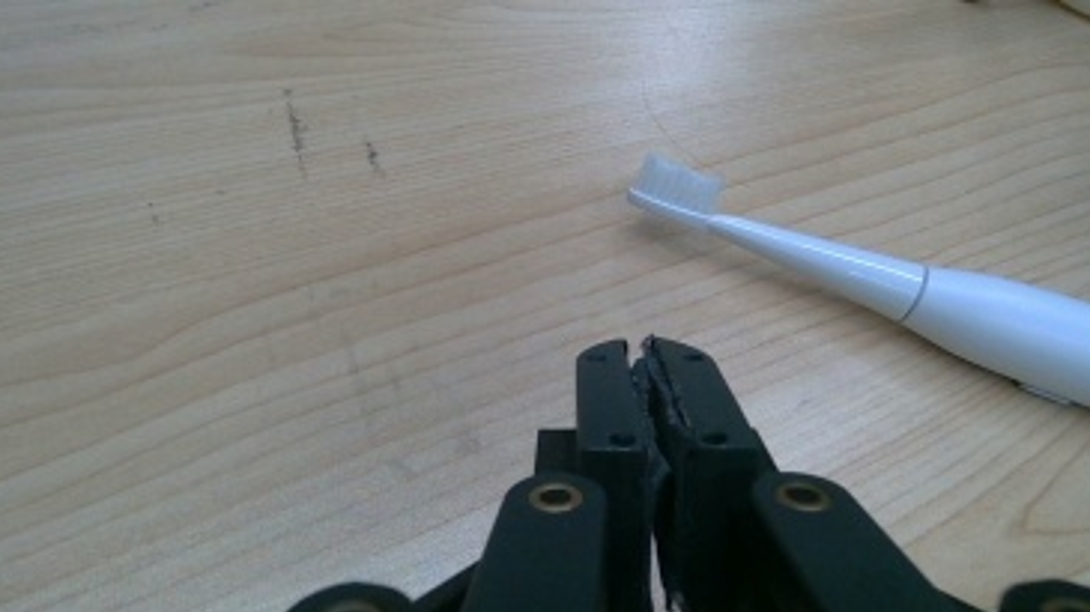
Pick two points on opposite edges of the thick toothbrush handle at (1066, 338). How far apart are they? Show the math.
Physical size: about 2.4 cm
Endpoints: (1049, 392), (1079, 301)
Size in the image = sqrt((1079 - 1049)^2 + (392 - 301)^2) = 96 px
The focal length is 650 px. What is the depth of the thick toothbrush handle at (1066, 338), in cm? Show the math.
Depth = focal length * physical size / size in the image = 650 * 2.4 / 96 = 16.2 cm
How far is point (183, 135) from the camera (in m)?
0.198
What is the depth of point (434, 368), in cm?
16.4
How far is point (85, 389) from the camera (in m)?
0.155
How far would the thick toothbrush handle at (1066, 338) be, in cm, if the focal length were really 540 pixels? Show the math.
Depth = focal length * physical size / size in the image = 540 * 2.4 / 96 = 13.5 cm
